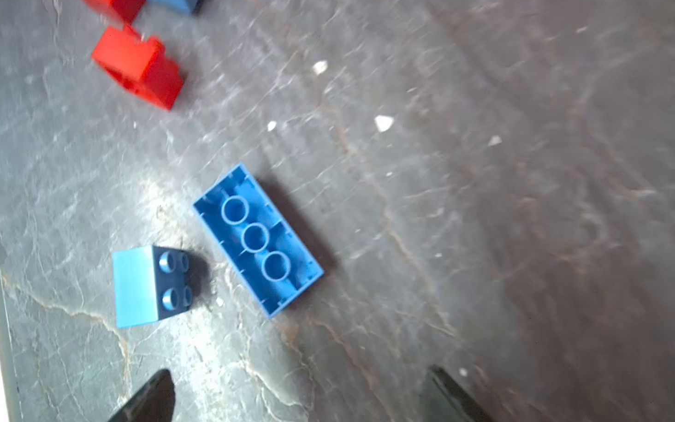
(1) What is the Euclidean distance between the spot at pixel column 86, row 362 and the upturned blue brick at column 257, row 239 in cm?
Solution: Somewhere around 11.2 centimeters.
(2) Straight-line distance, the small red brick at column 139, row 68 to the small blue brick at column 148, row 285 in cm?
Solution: That's roughly 10.1 centimeters.
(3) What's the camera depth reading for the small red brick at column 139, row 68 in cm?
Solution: Roughly 14.3 centimeters from the viewpoint.
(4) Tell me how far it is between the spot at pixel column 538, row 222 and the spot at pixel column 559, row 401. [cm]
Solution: They're about 7.9 centimeters apart.
